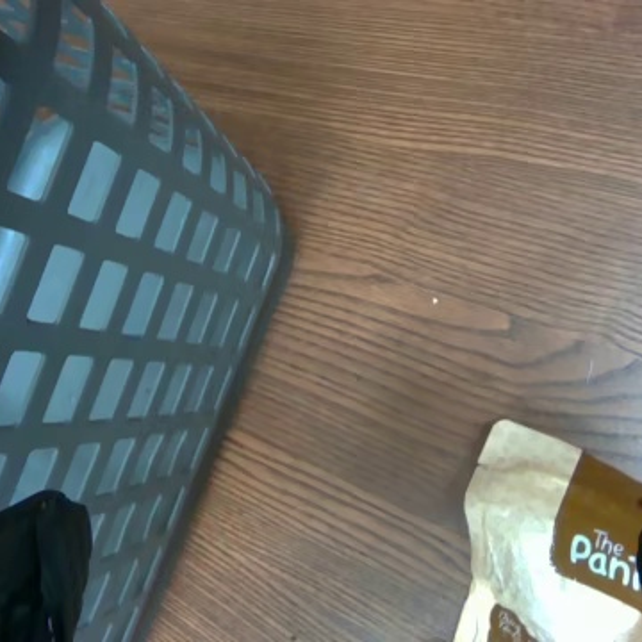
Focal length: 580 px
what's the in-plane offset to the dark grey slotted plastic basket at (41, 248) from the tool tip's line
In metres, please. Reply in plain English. 0.096 metres to the left and 0.015 metres up, then it's aligned.
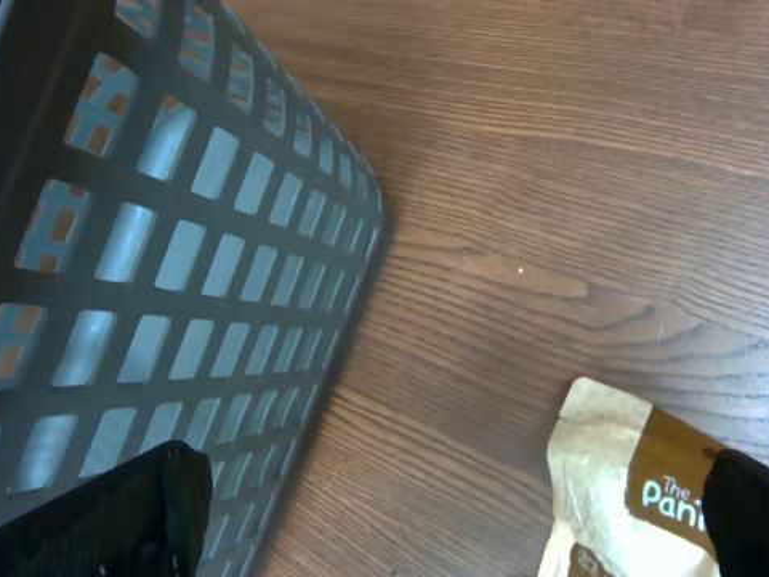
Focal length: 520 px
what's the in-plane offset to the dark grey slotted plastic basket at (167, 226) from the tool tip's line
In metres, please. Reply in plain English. 0.096 metres to the left and 0.014 metres up, then it's aligned.
